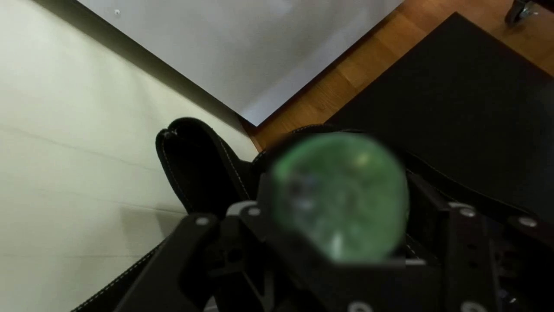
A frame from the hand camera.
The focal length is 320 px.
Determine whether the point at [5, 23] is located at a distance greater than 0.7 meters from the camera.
No.

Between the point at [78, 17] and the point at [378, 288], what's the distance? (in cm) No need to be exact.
It comes to 84 centimeters.

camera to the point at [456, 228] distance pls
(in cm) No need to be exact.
11 centimeters, roughly.

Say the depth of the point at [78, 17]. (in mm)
696 millimeters or so.

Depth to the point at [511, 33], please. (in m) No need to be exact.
It's about 0.94 meters away.

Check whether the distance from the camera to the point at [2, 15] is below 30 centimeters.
No.

